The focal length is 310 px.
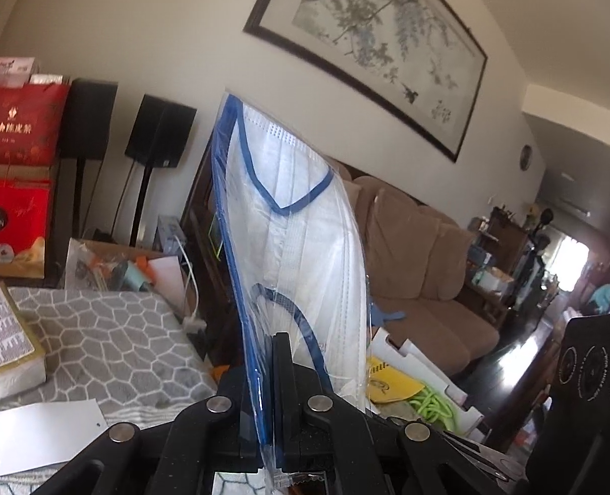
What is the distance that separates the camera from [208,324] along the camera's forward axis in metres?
0.671

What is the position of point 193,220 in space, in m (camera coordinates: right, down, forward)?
(-0.362, -0.091, 0.976)

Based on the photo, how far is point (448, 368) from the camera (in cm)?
119.3

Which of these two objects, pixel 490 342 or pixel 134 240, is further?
pixel 490 342

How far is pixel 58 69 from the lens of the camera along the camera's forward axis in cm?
68.6

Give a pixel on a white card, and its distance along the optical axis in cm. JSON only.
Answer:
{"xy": [38, 435], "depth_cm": 15.7}

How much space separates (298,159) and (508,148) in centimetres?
322.0

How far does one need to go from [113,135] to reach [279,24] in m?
0.803

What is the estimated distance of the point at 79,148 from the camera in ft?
2.157

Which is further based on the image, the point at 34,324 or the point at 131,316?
the point at 131,316

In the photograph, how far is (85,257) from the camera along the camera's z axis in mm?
666

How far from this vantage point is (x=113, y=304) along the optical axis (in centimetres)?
38.5

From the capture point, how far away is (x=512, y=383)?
222.2 centimetres

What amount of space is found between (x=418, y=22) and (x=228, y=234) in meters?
1.963

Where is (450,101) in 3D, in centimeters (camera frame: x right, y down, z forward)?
(100.5, -98.0, 177.6)

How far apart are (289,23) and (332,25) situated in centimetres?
22.6

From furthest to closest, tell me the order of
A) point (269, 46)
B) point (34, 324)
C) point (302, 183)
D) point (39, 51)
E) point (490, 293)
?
point (490, 293) > point (269, 46) > point (39, 51) > point (34, 324) > point (302, 183)

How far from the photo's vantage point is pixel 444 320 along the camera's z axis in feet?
5.012
